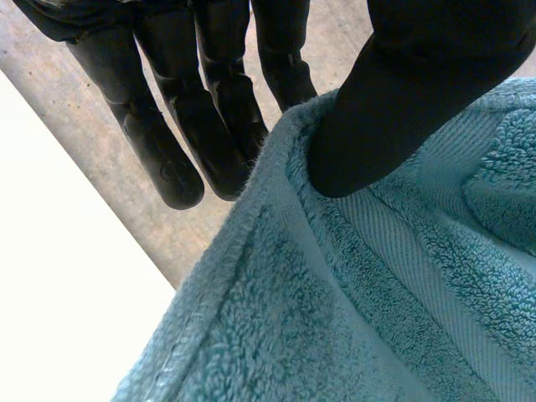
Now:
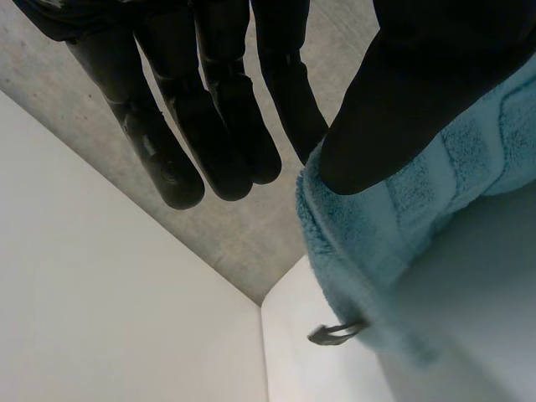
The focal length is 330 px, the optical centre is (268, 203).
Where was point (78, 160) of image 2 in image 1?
[59, 150]
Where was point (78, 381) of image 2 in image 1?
out of view
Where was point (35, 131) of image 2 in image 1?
[20, 110]
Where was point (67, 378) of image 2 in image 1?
out of view
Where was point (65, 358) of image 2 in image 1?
out of view
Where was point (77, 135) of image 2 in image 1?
[65, 123]
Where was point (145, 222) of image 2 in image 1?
[116, 231]
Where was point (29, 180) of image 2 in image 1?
out of view
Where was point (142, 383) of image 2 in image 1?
out of view
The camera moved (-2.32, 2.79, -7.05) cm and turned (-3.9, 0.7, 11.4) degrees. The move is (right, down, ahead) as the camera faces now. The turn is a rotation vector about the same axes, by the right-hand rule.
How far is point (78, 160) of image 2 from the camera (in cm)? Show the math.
Match in image 1: (59, 150)
Lens distortion: small
With the camera's turn undone = (59, 150) rotated by (3.9, -0.7, -11.4) degrees = (43, 170)
Disparity in x = 43 - 78 = -35 px
Pixels from centre = 43 - 268 = -225 px
Depth = (focal length · move right - pixels from centre · move ahead) / disparity = (330 · (-2.32) - (-225) · (-7.05)) / (-35) = (-765.6 - 1586.25) / (-35) = -2351.85 / (-35) = 67.2 cm
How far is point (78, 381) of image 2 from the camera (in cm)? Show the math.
Match in image 1: out of view, so can't triangulate
Estimated depth ≈ 32.6 cm
